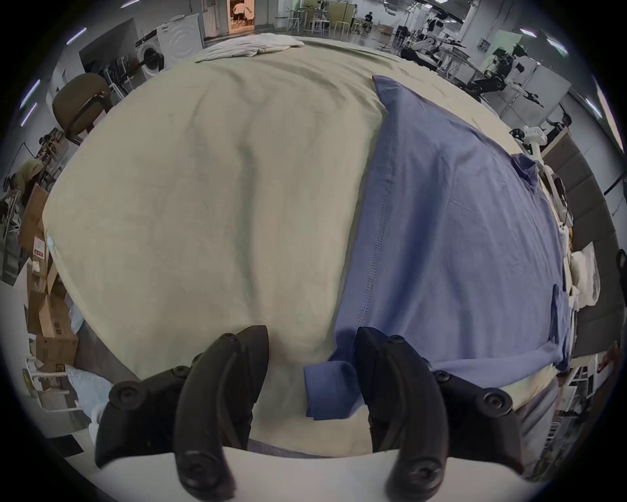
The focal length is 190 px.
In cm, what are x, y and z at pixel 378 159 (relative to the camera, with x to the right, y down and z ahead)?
(6.1, -8.7, 15.5)

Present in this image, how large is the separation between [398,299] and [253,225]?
11.5 centimetres

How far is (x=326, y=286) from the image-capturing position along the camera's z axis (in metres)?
0.118

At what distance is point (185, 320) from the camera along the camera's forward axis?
0.100 meters

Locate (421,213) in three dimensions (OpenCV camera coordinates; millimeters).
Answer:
(93, -33, 140)

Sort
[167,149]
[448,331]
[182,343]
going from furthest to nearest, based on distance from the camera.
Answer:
[167,149] > [448,331] > [182,343]

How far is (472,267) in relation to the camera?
0.425ft

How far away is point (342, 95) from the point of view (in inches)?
7.77

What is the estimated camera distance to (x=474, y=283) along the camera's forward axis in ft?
0.411

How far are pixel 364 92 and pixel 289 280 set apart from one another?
0.965 feet

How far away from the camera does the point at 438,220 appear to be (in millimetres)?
136

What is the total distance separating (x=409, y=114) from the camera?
20.2 cm

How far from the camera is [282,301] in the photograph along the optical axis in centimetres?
11.2

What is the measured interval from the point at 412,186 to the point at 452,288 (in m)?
0.097

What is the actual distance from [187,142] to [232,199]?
0.113m

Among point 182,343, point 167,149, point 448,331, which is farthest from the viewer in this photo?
point 167,149

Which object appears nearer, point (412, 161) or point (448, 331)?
point (448, 331)

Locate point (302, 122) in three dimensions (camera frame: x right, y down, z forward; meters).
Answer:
(-0.012, -0.138, 0.167)

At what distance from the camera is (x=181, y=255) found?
0.113 metres

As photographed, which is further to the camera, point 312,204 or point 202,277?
point 312,204

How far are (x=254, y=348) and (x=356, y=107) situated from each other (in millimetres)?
275

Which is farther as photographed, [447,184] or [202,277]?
[447,184]

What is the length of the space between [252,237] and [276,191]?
0.041 metres
